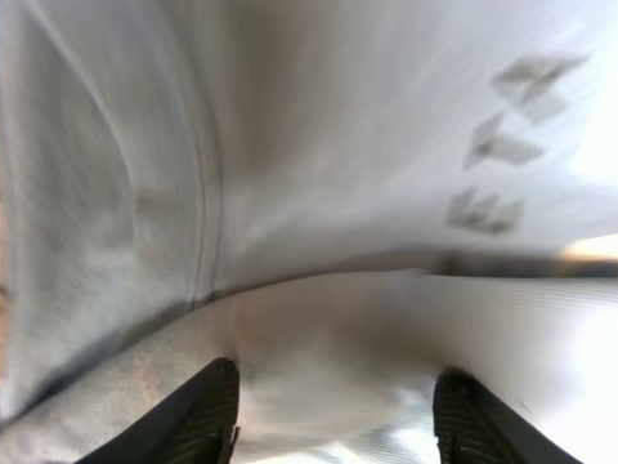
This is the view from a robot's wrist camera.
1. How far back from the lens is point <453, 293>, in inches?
4
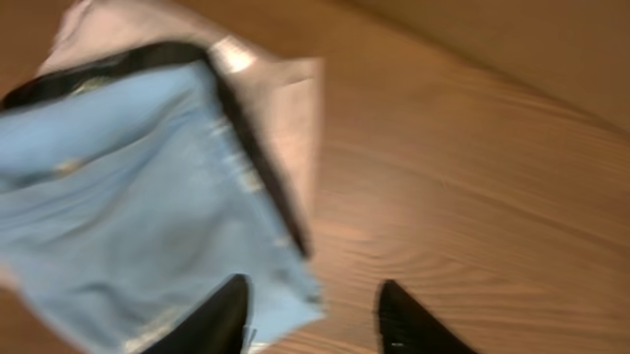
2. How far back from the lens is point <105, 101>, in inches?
10
